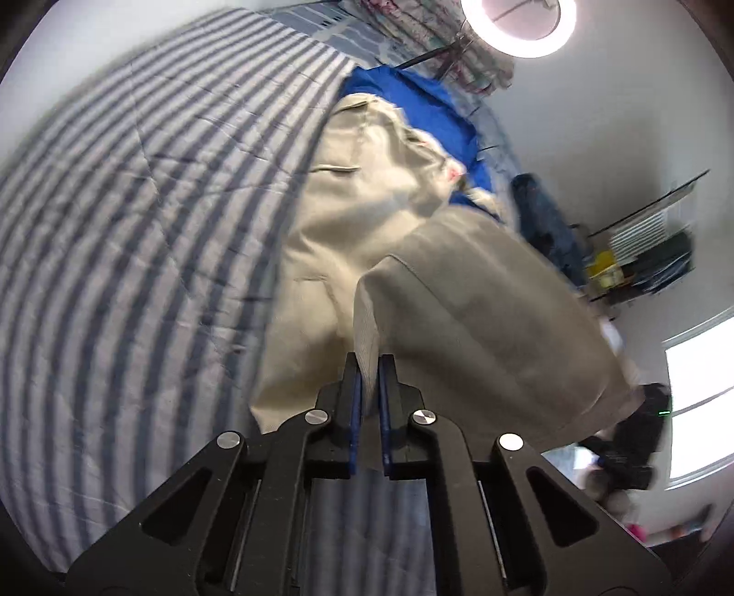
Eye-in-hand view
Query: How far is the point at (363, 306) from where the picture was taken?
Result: 12.8 centimeters.
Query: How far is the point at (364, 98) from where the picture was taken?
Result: 26.6 centimeters.
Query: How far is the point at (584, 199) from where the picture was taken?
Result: 173.3 centimeters.
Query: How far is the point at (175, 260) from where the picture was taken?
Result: 14.9 centimeters.
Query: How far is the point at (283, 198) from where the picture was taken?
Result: 21.7 centimeters.
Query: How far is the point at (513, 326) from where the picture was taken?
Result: 11.2 centimeters.
